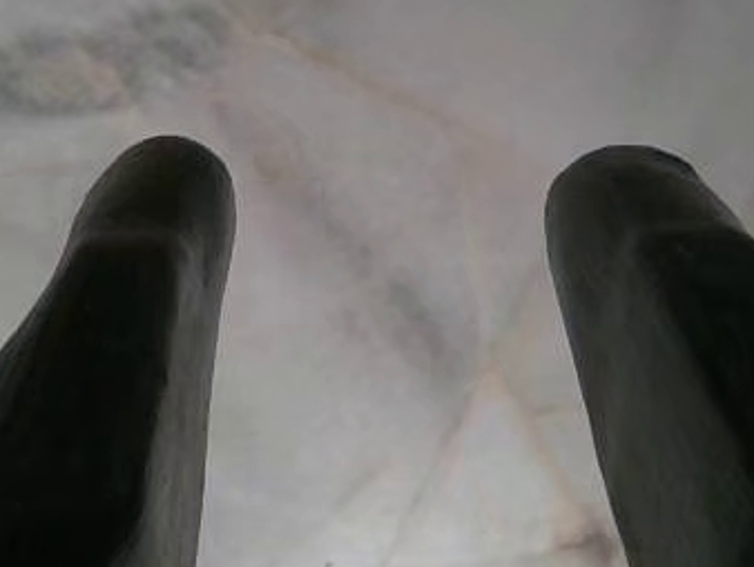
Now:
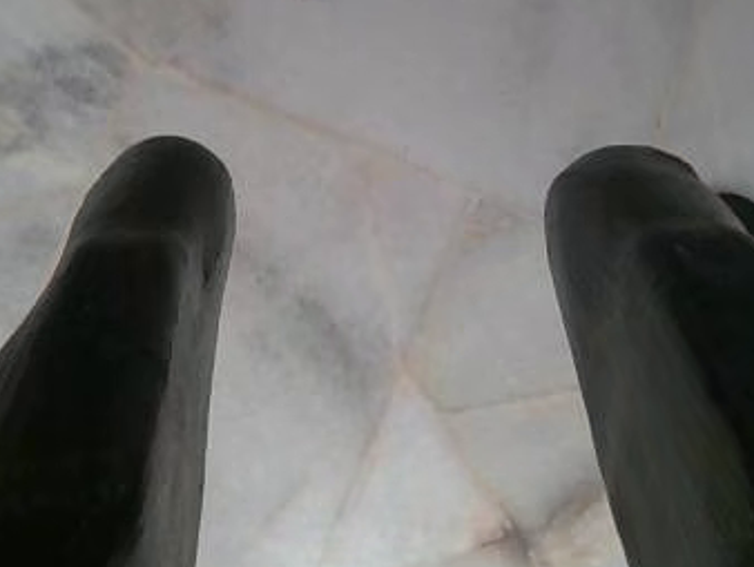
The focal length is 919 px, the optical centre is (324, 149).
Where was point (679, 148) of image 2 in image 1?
out of view
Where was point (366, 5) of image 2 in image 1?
out of view
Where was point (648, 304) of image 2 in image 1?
on the gripper
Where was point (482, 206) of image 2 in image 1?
hidden
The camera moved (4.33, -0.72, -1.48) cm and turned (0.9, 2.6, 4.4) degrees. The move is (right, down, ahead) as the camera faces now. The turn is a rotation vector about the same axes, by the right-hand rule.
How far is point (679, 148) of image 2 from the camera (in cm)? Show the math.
In image 1: out of view, so can't triangulate
Depth ≈ 59.6 cm
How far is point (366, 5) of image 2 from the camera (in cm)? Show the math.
In image 1: out of view, so can't triangulate
Depth ≈ 65.7 cm
